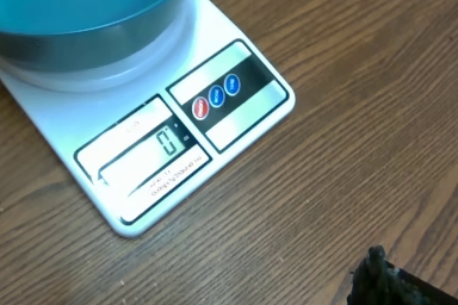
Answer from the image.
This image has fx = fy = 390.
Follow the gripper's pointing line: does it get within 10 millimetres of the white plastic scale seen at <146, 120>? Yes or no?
no
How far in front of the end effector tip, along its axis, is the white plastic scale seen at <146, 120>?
0.154 metres
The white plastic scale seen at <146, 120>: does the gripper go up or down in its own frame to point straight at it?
down
